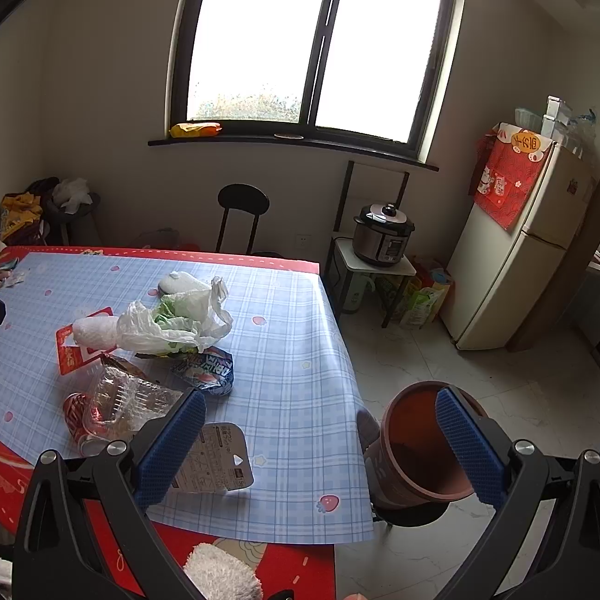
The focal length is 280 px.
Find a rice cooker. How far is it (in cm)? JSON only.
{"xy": [382, 234], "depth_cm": 126.4}
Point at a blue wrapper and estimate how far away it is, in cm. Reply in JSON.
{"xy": [207, 369], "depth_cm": 44.4}
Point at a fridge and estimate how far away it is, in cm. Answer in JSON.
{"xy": [500, 269], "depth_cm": 128.8}
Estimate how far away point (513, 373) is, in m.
1.574
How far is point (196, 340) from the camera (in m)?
0.404
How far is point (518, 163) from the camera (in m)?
1.056
